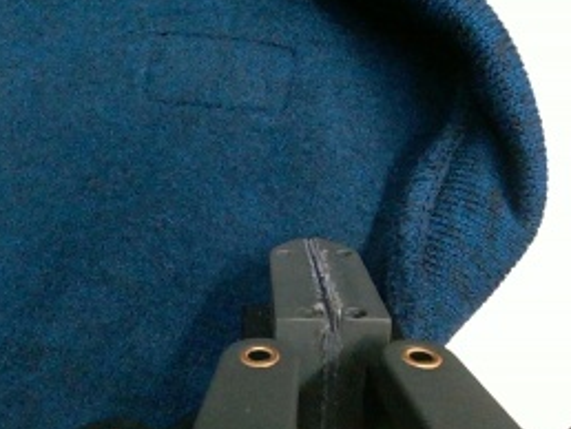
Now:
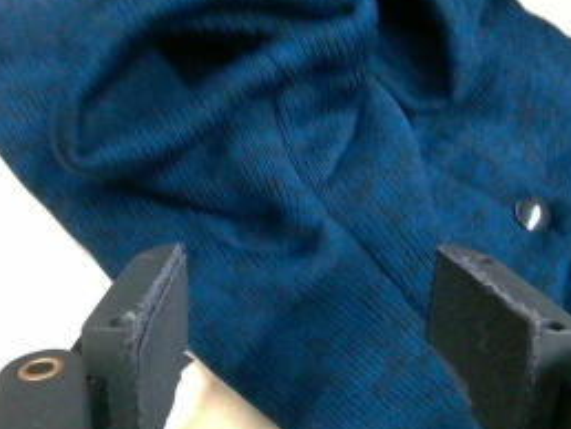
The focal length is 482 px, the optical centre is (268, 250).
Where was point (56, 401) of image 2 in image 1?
on the gripper
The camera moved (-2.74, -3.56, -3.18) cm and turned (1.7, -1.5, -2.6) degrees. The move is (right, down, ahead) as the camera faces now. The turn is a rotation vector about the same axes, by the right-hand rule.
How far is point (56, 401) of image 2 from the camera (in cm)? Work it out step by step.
Same point in image 1: it moves with the camera, so can't triangulate
Depth ~ 6.0 cm
